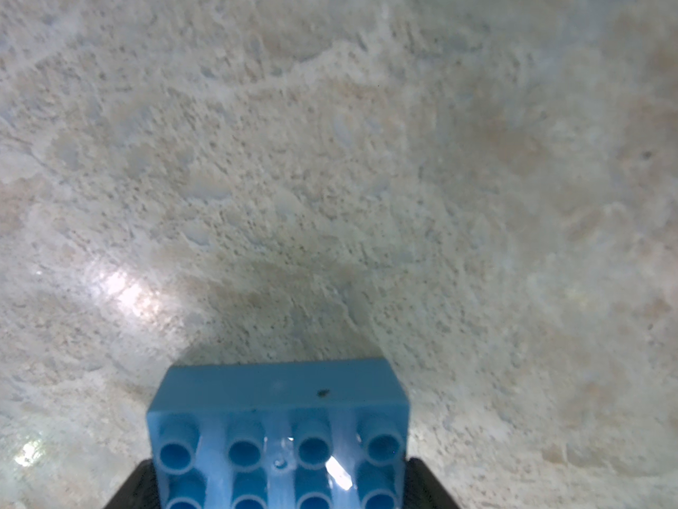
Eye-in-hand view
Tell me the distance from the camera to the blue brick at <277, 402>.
Roughly 3 inches.
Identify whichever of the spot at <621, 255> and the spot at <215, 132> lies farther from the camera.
The spot at <621, 255>, by depth.
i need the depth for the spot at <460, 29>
Somewhere near 4 inches.
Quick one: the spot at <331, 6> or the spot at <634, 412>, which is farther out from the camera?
The spot at <634, 412> is deeper.
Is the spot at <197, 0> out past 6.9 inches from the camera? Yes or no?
no
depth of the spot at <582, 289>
The spot at <582, 289> sits about 4 inches away.
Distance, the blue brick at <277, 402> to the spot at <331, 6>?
Roughly 3 inches in a straight line.
